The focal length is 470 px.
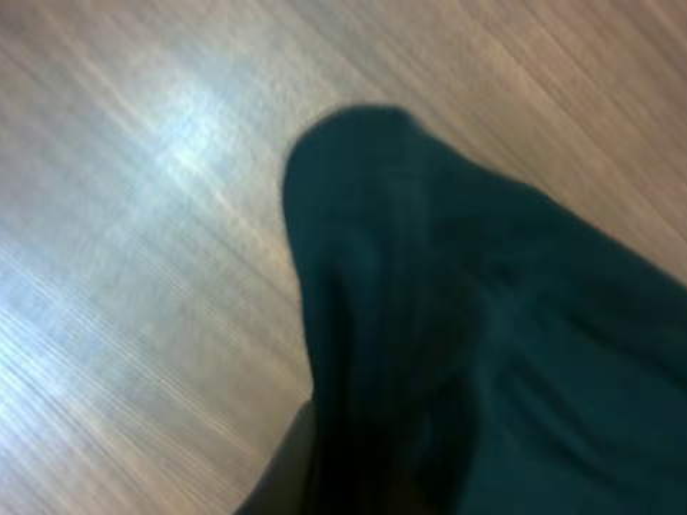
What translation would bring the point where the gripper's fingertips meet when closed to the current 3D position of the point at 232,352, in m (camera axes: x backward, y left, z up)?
(-0.163, 0.061, -0.019)

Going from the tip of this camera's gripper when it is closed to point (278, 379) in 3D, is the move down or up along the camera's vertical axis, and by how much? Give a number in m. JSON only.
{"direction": "down", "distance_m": 0.035}

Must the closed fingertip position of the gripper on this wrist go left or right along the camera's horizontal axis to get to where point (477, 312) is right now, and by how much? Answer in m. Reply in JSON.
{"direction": "right", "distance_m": 0.083}

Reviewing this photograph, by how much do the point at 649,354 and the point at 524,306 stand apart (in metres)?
0.093

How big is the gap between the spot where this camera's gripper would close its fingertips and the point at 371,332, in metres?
0.178

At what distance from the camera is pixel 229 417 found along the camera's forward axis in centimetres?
25.9

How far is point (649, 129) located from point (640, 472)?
8.93 inches

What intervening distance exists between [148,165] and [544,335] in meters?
0.256

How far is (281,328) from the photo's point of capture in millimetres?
262

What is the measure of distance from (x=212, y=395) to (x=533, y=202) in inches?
8.62

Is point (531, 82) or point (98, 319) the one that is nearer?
point (98, 319)

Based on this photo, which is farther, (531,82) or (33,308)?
(531,82)

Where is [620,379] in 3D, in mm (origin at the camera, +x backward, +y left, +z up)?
(-301, -181, -80)

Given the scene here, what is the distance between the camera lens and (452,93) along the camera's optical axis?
27.3 cm

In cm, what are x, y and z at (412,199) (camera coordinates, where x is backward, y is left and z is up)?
(-27.0, -4.0, 3.4)

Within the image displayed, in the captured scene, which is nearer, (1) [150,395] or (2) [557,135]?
(1) [150,395]

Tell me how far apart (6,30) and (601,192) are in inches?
13.69

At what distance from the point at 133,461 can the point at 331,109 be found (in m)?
0.224

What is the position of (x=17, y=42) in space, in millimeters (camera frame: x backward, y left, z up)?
(-238, 169, 112)

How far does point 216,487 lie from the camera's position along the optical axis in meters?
0.260

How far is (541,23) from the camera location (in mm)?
279

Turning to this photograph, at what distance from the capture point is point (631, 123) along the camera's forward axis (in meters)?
0.290

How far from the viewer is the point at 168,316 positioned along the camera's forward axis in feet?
0.831

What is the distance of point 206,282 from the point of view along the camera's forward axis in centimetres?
25.5

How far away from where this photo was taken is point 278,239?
0.261 meters
